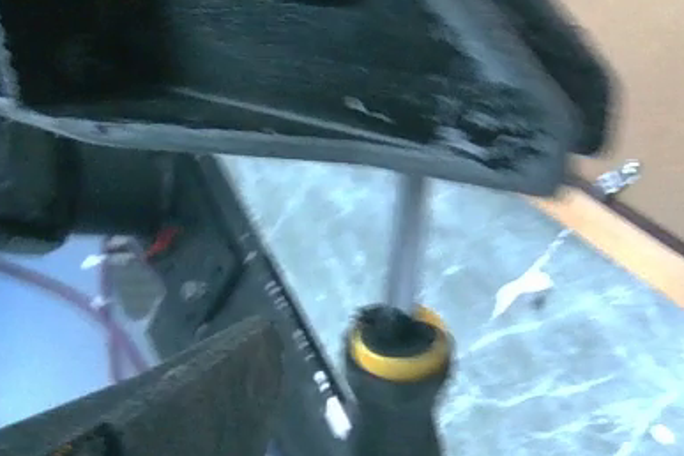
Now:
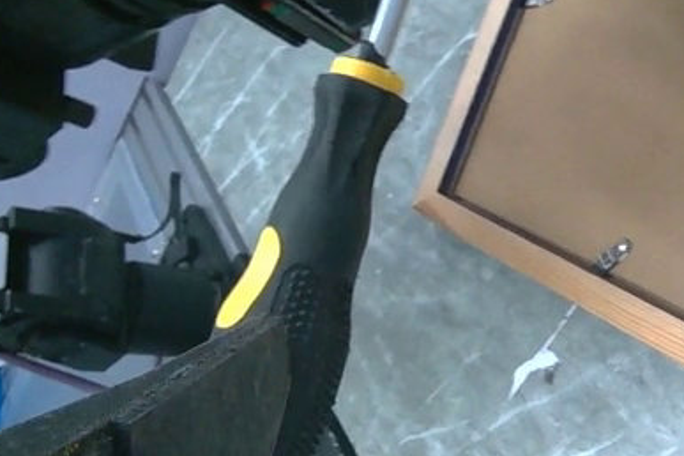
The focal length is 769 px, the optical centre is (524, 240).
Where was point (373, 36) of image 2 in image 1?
moved
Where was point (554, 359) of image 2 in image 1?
[545, 283]
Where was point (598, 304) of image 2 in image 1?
[596, 233]
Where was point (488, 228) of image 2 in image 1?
hidden
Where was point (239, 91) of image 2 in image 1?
out of view
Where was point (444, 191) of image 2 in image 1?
hidden
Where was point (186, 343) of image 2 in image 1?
[136, 226]
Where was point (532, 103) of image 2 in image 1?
out of view
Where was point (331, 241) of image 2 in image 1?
moved
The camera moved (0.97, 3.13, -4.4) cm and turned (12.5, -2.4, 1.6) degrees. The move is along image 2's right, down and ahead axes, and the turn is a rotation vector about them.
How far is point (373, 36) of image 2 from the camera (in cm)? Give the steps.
Match in image 1: it moved, so can't triangulate
Estimated depth ≈ 17.0 cm
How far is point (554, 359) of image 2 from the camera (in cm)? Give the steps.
Match in image 1: (545, 283)
Lens distortion: small
Without the rotation = (545, 283) rotated by (-12.5, 2.4, -1.6) degrees = (582, 455)
Shift in y = 455 - 359 = 96 px
Pixels from centre = 455 - 240 = 215 px
Depth = (focal length × move down - pixels from centre × move ahead) / shift = (769 × 3.13 - 215 × (-4.4)) / 96 = (2406.97 - (-946)) / 96 = 3352.97 / 96 = 34.9 cm
